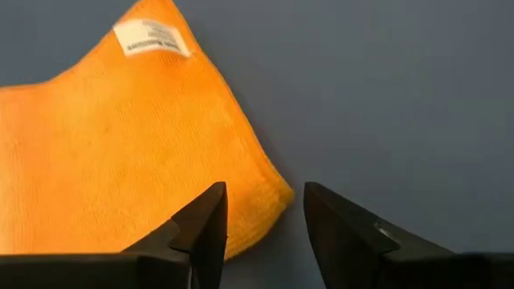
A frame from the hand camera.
Given the fingertips' 0.074 m straight-line range, does the white tag seen at (144, 36) lie in range? Return a boolean. Answer: False
Looking at this shot, are the fingertips on the right side of the small bright yellow terry towel seen at (93, 148)? Return a boolean. Answer: True
In the image, to move the white tag seen at (144, 36) to the small bright yellow terry towel seen at (93, 148), is the direction down or up? Answer: Down.
gripper goes 0.026 m forward, fingertips short of the small bright yellow terry towel seen at (93, 148)? Return a boolean. Answer: True
